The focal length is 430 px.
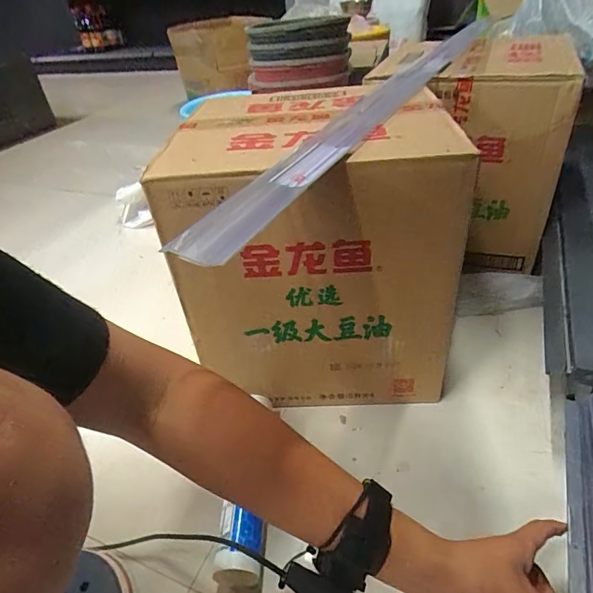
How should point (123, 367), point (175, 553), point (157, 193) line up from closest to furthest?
point (123, 367), point (157, 193), point (175, 553)

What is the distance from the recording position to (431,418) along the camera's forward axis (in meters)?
0.602

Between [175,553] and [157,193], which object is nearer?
[157,193]

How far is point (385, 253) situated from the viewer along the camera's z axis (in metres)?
0.460

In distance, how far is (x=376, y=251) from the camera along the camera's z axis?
458 mm

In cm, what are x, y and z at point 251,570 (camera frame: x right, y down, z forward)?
(-4.4, 27.0, 42.4)

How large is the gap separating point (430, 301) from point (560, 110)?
33.7 centimetres

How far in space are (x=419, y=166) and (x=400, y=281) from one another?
0.133 metres

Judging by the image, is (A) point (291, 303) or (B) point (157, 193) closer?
(B) point (157, 193)

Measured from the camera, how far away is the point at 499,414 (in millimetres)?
591

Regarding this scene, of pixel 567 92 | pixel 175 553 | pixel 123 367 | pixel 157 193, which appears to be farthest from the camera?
pixel 567 92

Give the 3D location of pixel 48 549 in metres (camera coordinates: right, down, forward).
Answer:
(-0.089, 0.091, 0.154)

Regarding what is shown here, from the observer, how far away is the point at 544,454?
0.533 m

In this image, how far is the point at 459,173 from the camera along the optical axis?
40.8 centimetres

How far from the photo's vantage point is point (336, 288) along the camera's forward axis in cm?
48.9

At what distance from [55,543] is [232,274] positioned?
1.146 feet

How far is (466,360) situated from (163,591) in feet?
1.673

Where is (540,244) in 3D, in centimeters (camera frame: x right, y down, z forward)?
(41.7, -8.8, 73.7)

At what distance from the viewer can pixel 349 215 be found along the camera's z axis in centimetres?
43.5

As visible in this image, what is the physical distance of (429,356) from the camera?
548 millimetres

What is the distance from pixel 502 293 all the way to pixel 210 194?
553 millimetres

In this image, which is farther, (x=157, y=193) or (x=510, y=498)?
(x=510, y=498)

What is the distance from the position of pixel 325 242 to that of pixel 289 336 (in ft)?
0.467
